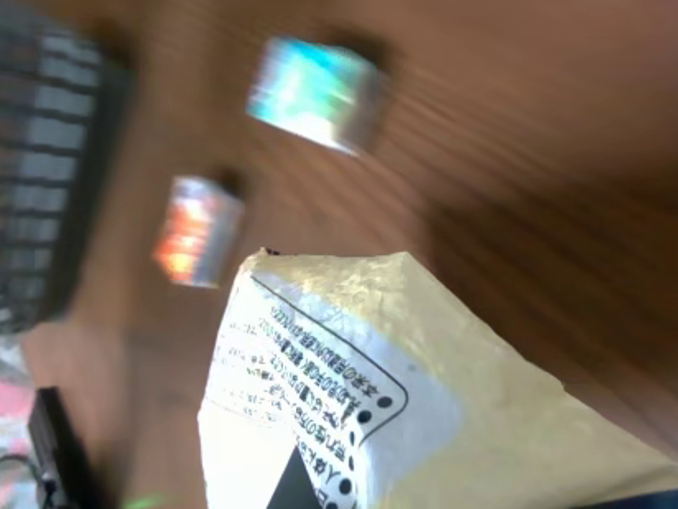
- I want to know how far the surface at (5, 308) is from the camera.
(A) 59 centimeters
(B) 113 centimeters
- A
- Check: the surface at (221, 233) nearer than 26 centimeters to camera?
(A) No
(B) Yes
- A
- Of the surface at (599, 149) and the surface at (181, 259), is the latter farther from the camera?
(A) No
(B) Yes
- B
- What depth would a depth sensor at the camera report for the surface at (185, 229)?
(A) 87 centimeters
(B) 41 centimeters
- B
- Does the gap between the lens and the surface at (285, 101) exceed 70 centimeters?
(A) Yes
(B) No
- B
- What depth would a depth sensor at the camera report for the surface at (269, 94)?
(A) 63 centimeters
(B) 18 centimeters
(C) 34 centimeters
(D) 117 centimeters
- C
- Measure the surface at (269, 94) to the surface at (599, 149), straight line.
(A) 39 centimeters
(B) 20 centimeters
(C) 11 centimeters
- B
